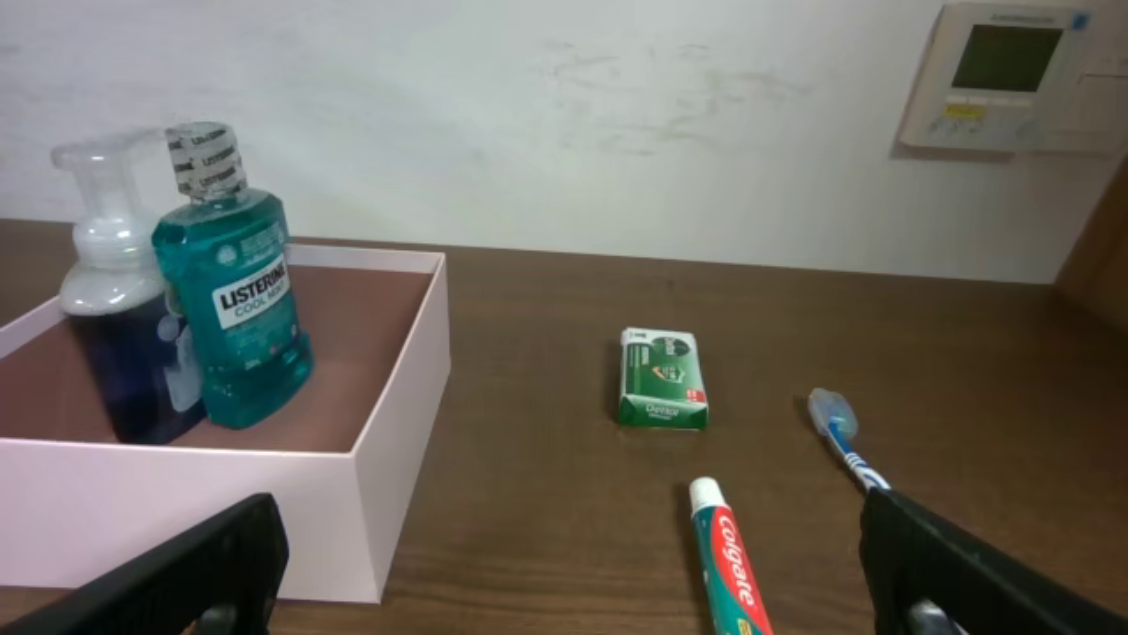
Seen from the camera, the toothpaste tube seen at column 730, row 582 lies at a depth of 10.1 in.
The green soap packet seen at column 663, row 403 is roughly 2.1 in across.
